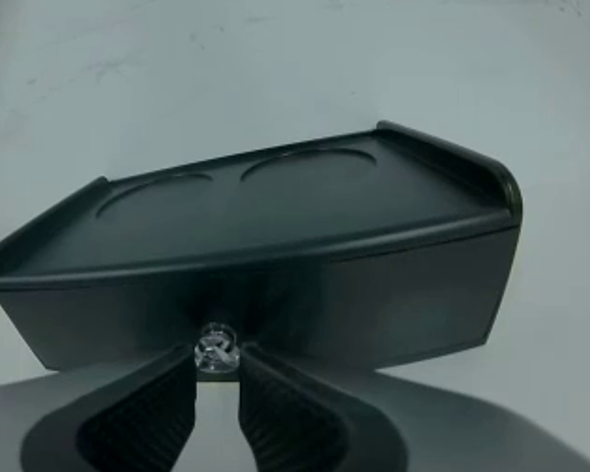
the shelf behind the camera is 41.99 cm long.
[request] Find which of the spot at pixel (409, 345) and the black plastic drawer box seen at (255, 248) lies farther from the camera.
[reply] spot at pixel (409, 345)
[request] Depth difference? the spot at pixel (414, 107) vs. the spot at pixel (339, 23). Report lengths in centimetres. Number only.
[reply] 3.5
[request] Is the spot at pixel (401, 195) less than 9 cm out from the lens?
[reply] no
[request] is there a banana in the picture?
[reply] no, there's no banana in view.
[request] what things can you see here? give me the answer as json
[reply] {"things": ["black box with a flat top and raised side edges", "small clear knob", "black gripper fingers", "pale grey surface"]}
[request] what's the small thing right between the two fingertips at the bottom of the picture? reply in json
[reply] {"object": "clear, shiny knob"}
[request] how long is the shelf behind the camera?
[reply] the shelf behind the camera is 41.99 cm long.
